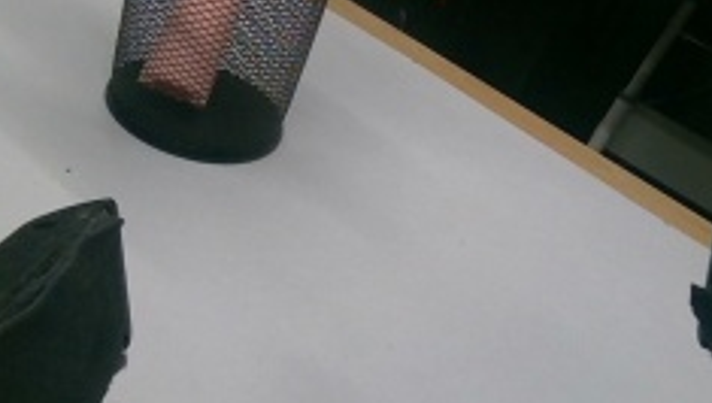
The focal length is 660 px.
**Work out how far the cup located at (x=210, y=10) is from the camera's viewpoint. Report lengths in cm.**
24.7 cm

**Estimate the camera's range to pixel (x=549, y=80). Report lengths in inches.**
69.2 in

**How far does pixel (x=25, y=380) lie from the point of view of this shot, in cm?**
6.6 cm

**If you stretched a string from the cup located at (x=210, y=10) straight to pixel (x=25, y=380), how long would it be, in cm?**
20.3 cm

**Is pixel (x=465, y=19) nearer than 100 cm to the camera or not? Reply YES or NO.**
NO

